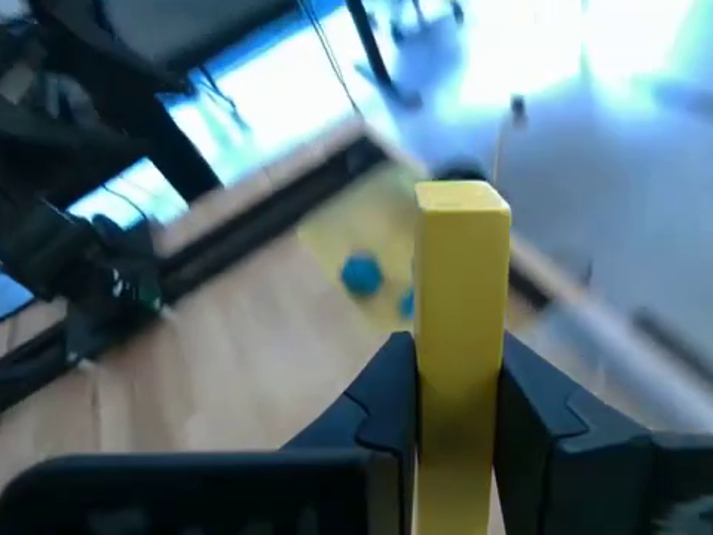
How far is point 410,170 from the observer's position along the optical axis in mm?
572

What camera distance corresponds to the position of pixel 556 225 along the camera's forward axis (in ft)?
5.097

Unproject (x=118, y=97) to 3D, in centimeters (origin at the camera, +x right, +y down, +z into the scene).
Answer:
(-13.3, -9.5, 28.0)

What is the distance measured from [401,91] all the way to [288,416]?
230.3cm

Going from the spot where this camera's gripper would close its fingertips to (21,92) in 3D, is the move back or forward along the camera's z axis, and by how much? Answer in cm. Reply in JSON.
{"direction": "forward", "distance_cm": 15.6}

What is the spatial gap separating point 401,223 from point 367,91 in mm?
2188

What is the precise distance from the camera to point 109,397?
542 mm

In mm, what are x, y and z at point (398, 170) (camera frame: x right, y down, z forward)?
(53, -120, 592)

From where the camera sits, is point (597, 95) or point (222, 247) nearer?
point (222, 247)

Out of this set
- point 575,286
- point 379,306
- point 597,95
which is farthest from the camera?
point 597,95

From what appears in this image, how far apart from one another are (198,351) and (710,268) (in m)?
1.353

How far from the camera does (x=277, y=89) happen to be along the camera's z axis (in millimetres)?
2619

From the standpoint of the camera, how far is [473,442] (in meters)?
0.087

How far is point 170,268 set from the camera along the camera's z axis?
2.085 feet

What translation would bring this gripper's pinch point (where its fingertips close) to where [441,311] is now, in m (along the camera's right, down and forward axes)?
(-0.005, -0.011, -0.026)

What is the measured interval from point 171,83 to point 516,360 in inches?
12.66

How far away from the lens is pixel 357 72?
261.2 centimetres

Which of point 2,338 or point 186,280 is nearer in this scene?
point 186,280

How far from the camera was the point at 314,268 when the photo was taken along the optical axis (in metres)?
0.561

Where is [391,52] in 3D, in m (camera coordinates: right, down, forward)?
(0.206, -1.241, 2.765)

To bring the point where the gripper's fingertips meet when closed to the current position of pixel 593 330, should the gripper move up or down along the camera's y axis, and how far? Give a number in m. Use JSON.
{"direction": "down", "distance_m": 0.033}

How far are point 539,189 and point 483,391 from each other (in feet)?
5.774

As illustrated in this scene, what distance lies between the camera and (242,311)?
1.820ft

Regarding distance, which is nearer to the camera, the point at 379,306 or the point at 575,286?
the point at 575,286

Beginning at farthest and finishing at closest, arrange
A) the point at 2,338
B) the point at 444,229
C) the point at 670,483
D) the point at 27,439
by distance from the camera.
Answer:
1. the point at 2,338
2. the point at 27,439
3. the point at 444,229
4. the point at 670,483

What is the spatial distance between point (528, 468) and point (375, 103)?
8.411 feet

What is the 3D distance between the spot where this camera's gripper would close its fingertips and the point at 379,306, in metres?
0.377
